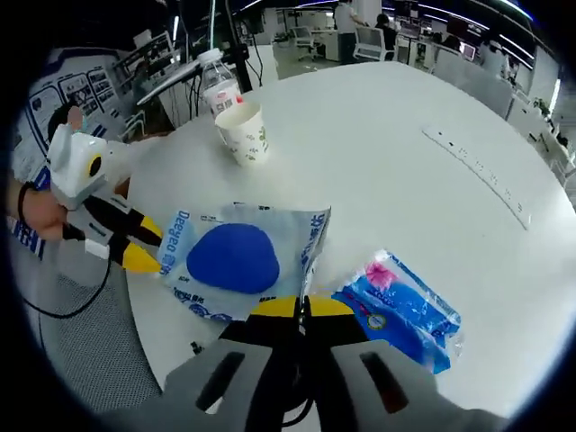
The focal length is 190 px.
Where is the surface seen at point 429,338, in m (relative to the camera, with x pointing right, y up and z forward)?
(0.107, -0.105, 0.099)

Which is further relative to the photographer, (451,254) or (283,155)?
(283,155)

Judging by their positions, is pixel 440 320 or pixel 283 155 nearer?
pixel 440 320

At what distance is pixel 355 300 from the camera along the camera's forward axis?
13.8cm

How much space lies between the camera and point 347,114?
0.331 meters

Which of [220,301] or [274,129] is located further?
[274,129]

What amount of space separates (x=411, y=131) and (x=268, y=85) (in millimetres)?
440

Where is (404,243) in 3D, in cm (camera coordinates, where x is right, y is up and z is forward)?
(11.5, -3.6, 17.9)

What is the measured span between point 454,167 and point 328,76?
472 millimetres

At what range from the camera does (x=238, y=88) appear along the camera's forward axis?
23.3 cm

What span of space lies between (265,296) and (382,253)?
0.122 meters

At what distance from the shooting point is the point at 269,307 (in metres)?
0.089

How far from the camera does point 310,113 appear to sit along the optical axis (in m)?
0.345

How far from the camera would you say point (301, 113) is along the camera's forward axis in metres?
0.349

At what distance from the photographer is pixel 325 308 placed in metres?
0.085

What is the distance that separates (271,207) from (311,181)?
67 mm

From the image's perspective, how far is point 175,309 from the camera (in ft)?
0.540

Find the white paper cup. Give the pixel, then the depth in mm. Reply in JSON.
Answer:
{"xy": [243, 133], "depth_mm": 215}
